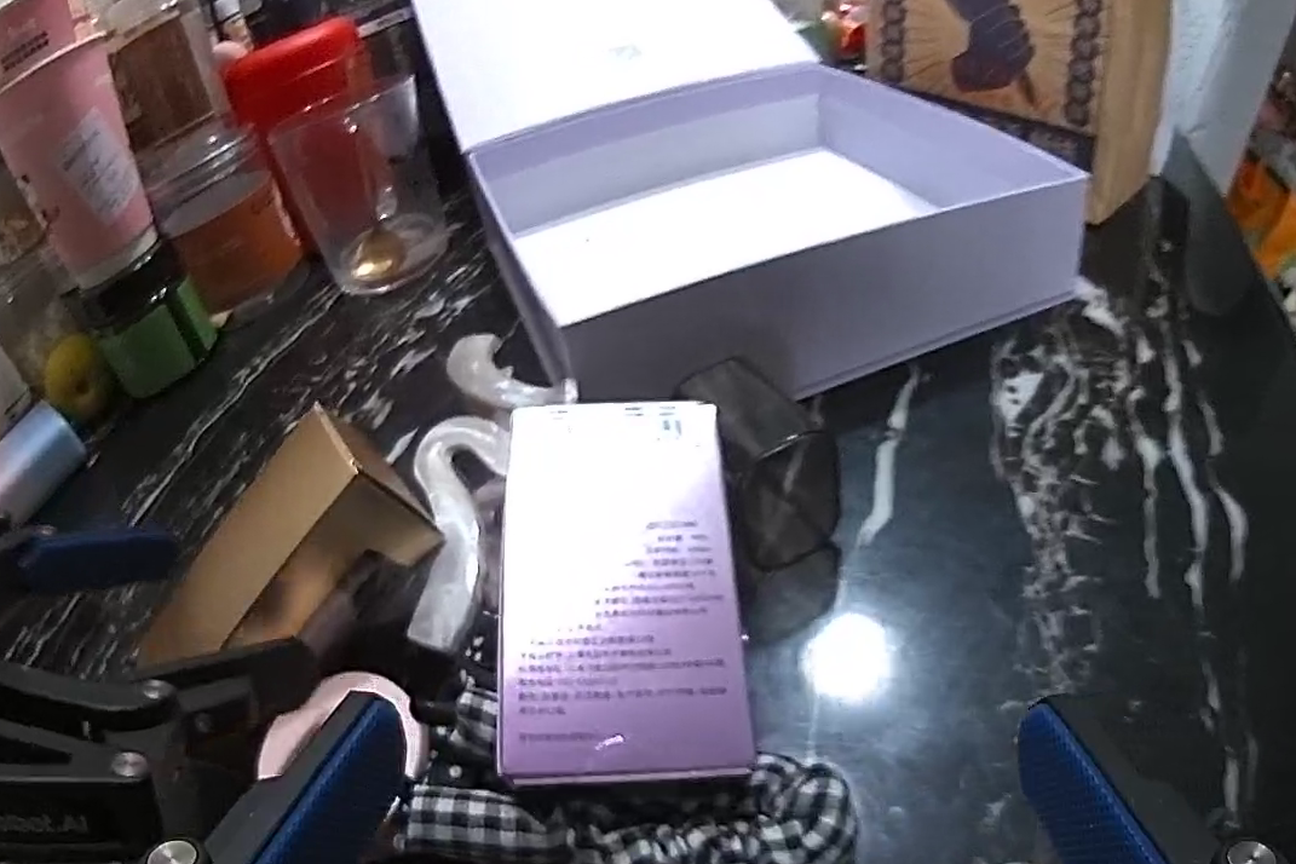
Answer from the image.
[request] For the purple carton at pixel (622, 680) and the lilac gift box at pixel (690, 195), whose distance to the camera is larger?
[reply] That's the lilac gift box.
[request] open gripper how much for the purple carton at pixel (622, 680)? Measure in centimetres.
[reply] Best guess: 4.9 cm.
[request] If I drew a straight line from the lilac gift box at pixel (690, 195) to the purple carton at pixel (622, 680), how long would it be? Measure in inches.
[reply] Somewhere around 13.0 in.
